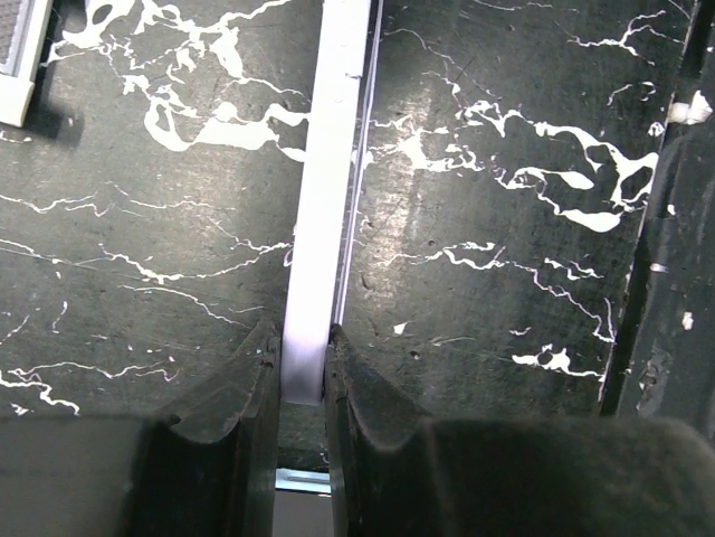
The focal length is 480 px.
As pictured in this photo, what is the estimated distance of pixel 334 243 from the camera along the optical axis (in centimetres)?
12.3

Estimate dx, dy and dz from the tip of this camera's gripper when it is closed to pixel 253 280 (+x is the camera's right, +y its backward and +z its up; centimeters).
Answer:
(-2.5, -4.5, 1.4)

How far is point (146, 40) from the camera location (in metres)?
0.181

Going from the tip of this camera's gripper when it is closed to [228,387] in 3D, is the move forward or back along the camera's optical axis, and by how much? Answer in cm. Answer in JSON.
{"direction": "back", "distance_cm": 6.0}

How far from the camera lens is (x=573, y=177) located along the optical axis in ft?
0.714

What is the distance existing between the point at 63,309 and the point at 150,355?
0.038 m

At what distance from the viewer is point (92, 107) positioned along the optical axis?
0.178 m

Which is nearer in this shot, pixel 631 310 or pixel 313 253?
pixel 313 253

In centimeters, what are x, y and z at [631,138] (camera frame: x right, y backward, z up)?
(11.9, -22.2, 5.7)

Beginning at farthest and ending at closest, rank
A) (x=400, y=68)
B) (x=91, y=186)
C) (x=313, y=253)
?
(x=400, y=68), (x=91, y=186), (x=313, y=253)

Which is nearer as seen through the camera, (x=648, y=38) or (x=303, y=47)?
(x=303, y=47)

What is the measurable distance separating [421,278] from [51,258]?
0.490 ft

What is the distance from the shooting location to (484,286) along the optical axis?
21.2 centimetres

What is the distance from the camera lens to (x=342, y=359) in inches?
4.22

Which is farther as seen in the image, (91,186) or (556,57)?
(556,57)

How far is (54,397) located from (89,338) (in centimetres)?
2.8

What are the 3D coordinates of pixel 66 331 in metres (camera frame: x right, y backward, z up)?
(-0.115, -0.180, -0.025)

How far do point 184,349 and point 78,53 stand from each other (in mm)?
123

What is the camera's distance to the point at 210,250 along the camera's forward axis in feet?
0.621

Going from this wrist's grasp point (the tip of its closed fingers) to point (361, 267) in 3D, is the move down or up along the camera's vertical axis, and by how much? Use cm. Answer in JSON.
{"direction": "up", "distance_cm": 1.9}

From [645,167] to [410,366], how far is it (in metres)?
0.135

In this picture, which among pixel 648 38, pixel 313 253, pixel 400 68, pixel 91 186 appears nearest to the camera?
pixel 313 253

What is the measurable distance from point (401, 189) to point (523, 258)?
0.061 m

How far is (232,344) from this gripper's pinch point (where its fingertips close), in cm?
5.7

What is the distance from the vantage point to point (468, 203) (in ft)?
0.686

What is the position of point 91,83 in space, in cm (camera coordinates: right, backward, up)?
(-10.3, -17.8, 7.2)

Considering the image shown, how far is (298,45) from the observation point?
19.2 centimetres
